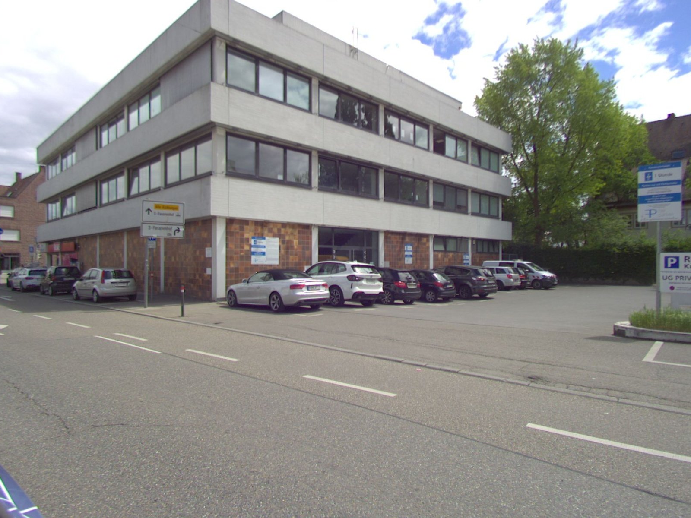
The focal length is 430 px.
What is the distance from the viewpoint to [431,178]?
94.6 feet

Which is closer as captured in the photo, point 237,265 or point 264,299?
point 264,299

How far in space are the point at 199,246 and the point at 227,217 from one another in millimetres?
2221

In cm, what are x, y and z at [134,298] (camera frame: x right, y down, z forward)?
(-925, 170, 1866)

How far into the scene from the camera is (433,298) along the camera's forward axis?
20174mm

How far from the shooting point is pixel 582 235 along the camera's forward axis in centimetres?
3794

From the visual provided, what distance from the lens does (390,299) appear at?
58.3 feet

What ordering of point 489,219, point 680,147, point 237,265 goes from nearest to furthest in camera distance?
1. point 237,265
2. point 489,219
3. point 680,147

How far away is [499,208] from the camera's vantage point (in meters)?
36.5

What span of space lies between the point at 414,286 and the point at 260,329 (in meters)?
9.18

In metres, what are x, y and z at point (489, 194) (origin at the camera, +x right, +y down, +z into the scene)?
(11.74, -5.09, 35.37)

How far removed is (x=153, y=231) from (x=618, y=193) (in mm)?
48966

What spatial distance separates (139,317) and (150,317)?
0.52 m

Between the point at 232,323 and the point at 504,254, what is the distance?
33.9 metres

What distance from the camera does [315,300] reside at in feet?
44.7

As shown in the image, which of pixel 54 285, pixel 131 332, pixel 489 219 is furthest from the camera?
pixel 489 219

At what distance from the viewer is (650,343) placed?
8117 mm

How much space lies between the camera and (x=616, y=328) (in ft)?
34.7

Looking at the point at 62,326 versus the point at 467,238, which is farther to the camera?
the point at 467,238

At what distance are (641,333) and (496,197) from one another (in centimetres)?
2904

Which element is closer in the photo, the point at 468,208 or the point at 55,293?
the point at 55,293

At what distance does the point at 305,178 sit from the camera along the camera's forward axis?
21.4 meters

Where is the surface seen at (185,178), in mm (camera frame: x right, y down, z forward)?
(-8308, -4060, 22152)
